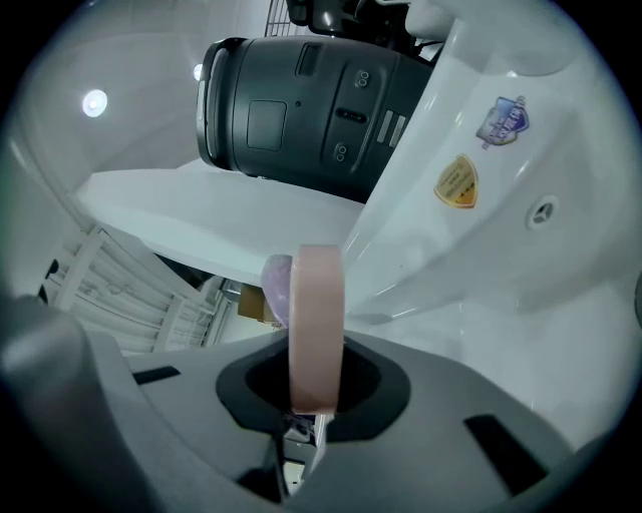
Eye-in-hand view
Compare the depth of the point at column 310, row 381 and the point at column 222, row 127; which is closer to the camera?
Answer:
The point at column 310, row 381
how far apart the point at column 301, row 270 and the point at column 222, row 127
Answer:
626 millimeters
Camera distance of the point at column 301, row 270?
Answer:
80 millimeters
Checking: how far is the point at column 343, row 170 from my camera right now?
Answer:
461 millimeters
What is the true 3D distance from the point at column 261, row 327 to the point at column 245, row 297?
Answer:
2414 millimeters
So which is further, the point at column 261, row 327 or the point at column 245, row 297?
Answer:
The point at column 261, row 327
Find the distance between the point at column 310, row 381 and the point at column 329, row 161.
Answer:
527 millimeters
